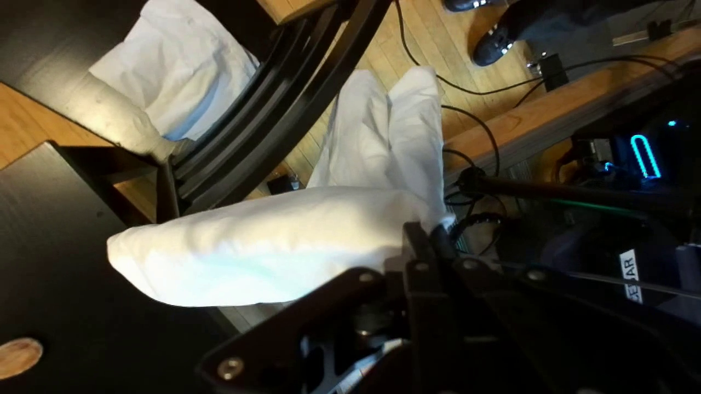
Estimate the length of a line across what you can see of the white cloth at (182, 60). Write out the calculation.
Physical size ≈ 22.9 cm
Edge pixels: (141, 107), (217, 21)
Apparent size = √((217 − 141)² + (107 − 21)²) = 115 px
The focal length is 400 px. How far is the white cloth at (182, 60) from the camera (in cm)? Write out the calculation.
Distance from the camera = focal length × physical size ÷ apparent size = 400 × 22.9 ÷ 115 = 79.7 cm
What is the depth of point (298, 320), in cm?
10.1
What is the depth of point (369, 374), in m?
0.087
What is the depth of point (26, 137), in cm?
116.9
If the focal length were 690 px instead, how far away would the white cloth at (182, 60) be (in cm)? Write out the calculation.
Distance from the camera = focal length × physical size ÷ apparent size = 690 × 22.9 ÷ 115 = 137.4 cm
